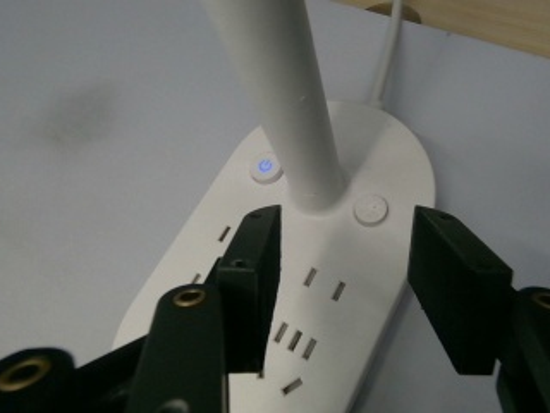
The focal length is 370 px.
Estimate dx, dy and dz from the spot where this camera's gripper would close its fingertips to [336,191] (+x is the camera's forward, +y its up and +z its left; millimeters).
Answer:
(38, 14, -6)

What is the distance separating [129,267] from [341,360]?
0.127 metres

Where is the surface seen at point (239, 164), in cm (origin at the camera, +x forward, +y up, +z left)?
(17.6, 2.0, 1.6)

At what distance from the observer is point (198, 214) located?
17.1 centimetres

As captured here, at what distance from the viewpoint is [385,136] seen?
0.165 meters

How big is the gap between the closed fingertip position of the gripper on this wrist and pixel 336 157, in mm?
37

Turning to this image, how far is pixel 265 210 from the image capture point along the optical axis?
9.8cm

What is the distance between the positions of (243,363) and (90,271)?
6.52 inches

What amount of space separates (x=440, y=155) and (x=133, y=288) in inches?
6.75

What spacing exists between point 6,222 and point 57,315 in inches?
3.10

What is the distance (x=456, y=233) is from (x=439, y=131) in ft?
0.406

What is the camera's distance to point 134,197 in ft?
0.733

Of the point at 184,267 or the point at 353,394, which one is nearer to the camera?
the point at 353,394

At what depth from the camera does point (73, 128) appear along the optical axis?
0.262m

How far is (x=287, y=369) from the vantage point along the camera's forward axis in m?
0.132

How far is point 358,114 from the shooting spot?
17.3 cm

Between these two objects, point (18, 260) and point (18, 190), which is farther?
point (18, 190)

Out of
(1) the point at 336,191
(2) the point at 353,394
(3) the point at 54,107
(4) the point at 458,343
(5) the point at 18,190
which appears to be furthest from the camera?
(3) the point at 54,107

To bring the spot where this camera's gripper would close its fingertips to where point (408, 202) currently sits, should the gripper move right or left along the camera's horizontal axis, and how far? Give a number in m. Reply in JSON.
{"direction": "right", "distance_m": 0.036}

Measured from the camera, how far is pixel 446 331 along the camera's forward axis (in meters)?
0.079

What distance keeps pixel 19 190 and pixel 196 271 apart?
16.3 cm

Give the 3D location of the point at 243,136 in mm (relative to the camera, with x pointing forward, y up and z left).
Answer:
(219, 40, 18)

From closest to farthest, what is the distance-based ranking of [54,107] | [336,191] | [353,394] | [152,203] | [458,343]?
[458,343] < [353,394] < [336,191] < [152,203] < [54,107]

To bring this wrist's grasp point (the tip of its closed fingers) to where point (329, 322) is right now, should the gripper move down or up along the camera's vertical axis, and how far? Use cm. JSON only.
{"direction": "down", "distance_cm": 3.4}

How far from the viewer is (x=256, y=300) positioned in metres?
0.072

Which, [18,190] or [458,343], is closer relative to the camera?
[458,343]

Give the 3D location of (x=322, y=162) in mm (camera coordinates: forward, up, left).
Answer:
(128, 15, -17)
